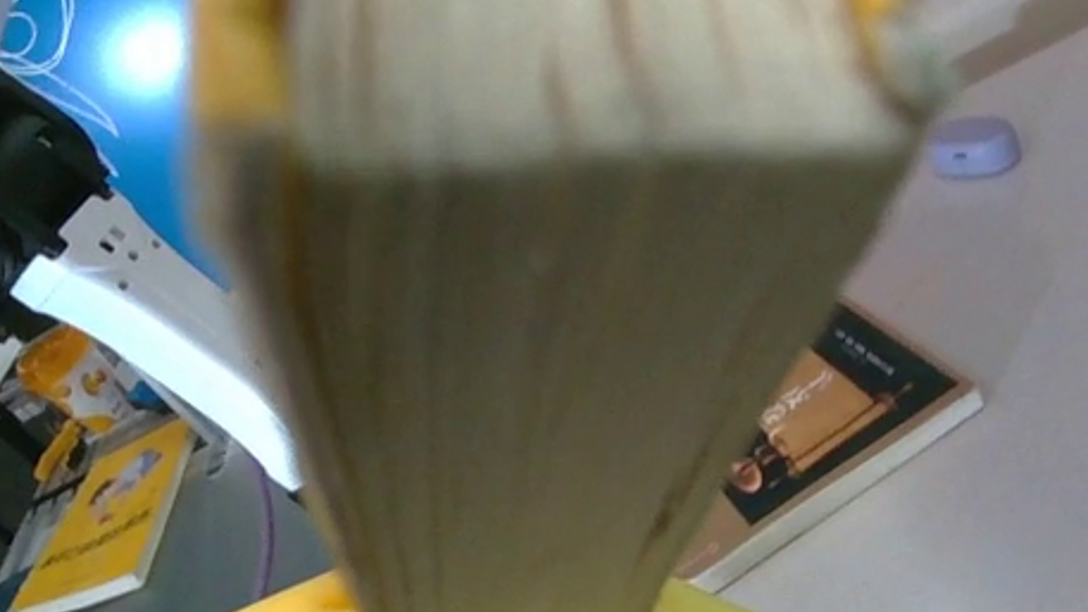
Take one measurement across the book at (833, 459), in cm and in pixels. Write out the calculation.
True size: about 15.8 cm
Endpoints: (761, 560), (915, 346)
Size in the image = sqrt((915 - 761)^2 + (560 - 346)^2) = 264 px
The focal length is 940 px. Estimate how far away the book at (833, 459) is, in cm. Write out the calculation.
Distance from the camera = focal length * true size / size in the image = 940 * 15.8 / 264 = 56.3 cm
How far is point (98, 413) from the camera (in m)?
1.052
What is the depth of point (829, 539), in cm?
50.4
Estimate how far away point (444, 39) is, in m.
0.045
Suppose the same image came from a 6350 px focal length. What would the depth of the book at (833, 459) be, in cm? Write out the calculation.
Distance from the camera = focal length * true size / size in the image = 6350 * 15.8 / 264 = 380.0 cm
